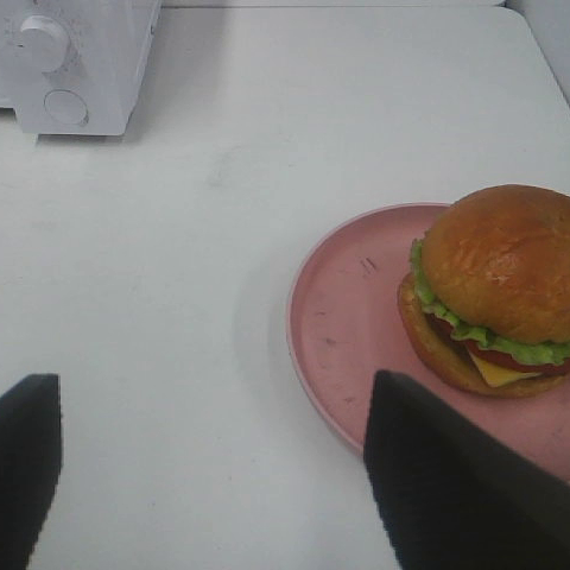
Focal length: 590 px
Q1. Tell me the sideways offset of the pink plate seen at x=355, y=321 relative to the end effector. Use centimetres. Return JSON. Positive means left.
A1. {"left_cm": -9.9}

Q2. Which way is the burger seen at x=505, y=292 from the gripper, left or right? Return JSON.
A2. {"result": "right"}

Q3. Robot self-check: advance 8 centimeters in gripper direction; still short of the burger seen at x=505, y=292? Return JSON.
A3. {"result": true}

Q4. From the fingertips, how far forward (along the gripper axis) is the pink plate seen at x=355, y=321 in centimetres? Return JSON.
A4. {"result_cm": 24.6}

